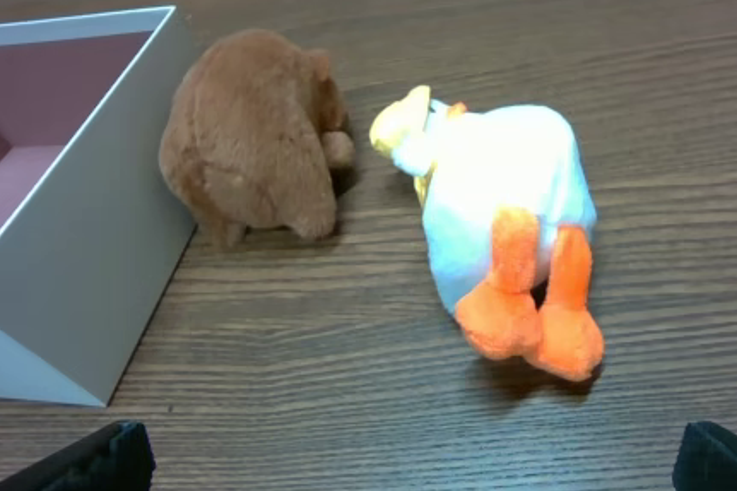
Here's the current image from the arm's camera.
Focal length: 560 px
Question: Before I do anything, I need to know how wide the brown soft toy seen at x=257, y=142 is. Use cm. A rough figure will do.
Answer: 10 cm

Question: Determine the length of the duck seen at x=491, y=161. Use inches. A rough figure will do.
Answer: 5 in

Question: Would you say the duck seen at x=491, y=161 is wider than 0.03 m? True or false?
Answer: true

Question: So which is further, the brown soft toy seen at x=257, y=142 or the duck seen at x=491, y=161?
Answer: the brown soft toy

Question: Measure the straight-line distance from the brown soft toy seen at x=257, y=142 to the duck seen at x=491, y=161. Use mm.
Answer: 113 mm

